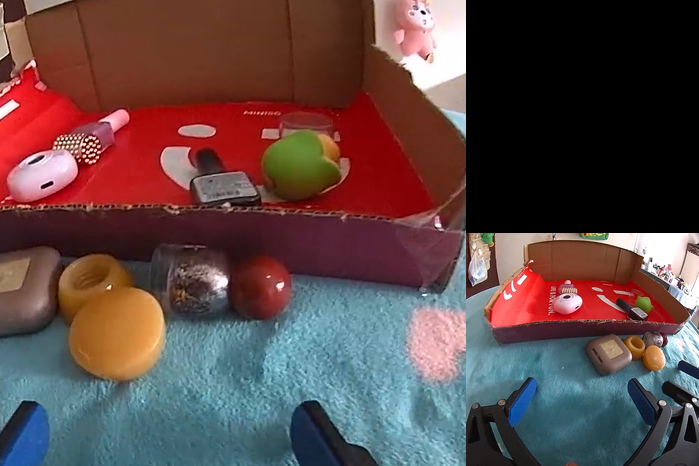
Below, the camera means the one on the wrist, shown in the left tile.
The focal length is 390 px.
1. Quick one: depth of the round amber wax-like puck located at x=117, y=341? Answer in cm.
About 13 centimetres from the camera.
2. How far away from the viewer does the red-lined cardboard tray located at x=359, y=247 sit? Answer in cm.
The red-lined cardboard tray located at x=359, y=247 sits about 16 centimetres away.
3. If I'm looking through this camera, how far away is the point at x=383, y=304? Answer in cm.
17 centimetres, roughly.
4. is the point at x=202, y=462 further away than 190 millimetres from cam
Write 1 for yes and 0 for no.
0
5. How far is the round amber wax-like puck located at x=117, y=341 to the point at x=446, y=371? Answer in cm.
About 13 centimetres apart.
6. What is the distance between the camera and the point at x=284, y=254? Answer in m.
Looks like 0.17 metres.
